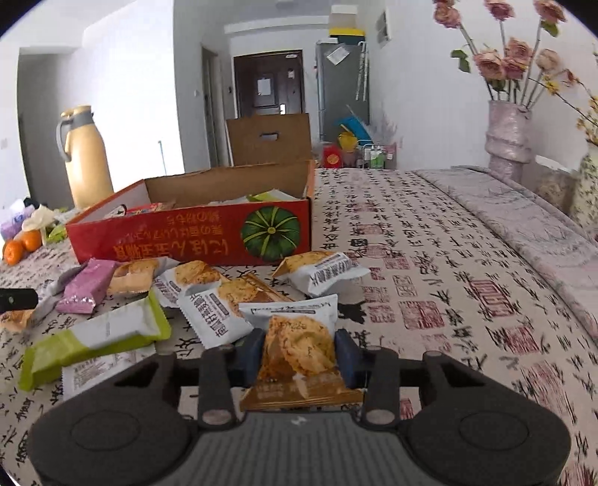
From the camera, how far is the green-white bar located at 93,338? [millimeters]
164 millimeters.
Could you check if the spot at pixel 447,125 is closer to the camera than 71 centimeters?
No.
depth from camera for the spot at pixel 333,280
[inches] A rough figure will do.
9 inches.
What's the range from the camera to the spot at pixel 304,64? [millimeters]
3669 millimeters.
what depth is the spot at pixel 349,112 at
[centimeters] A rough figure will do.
266 centimeters.
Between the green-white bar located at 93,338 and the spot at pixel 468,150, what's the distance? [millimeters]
1220 millimeters.
